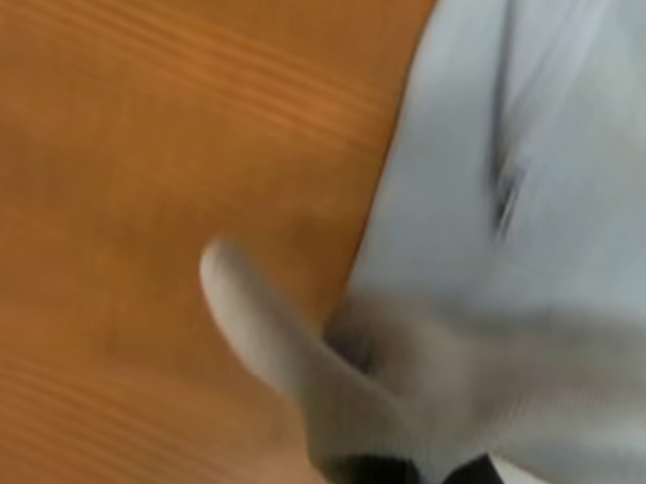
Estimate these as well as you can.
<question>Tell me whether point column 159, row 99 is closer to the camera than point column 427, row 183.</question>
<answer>No.</answer>
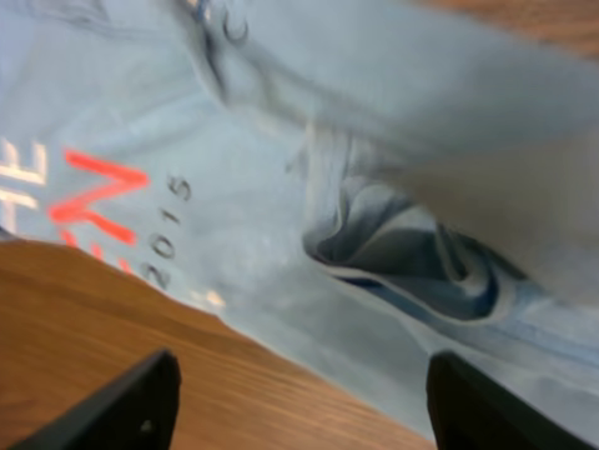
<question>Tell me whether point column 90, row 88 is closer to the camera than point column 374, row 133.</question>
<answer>No.</answer>
